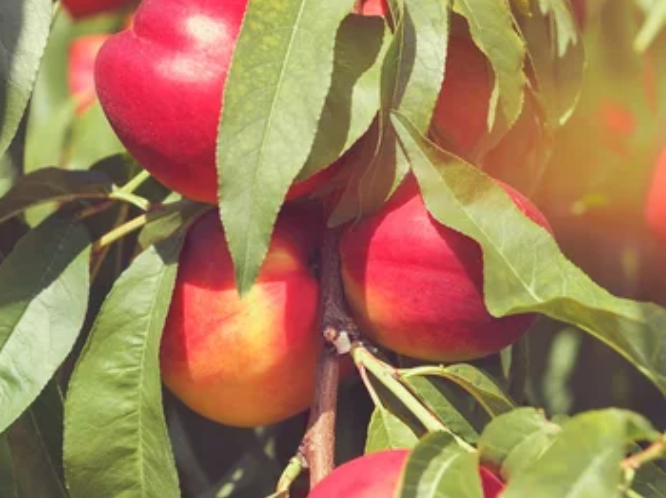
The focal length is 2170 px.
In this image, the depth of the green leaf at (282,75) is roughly 23.4 in.
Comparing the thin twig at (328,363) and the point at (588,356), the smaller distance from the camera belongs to the thin twig at (328,363).
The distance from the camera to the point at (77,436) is 25.4 in.
